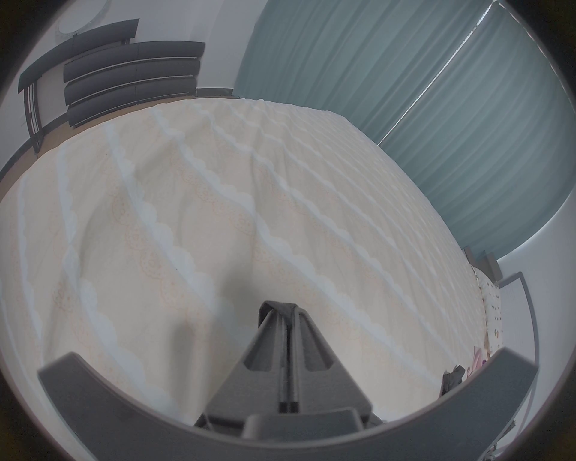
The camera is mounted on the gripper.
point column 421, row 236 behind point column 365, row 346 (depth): 22.8 centimeters.
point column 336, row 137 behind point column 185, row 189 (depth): 32.0 centimeters.
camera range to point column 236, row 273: 11.5 centimeters.
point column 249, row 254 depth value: 12.8 centimeters.
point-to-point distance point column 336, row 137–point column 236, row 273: 52.2 centimeters.
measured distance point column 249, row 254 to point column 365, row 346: 14.7 centimeters.
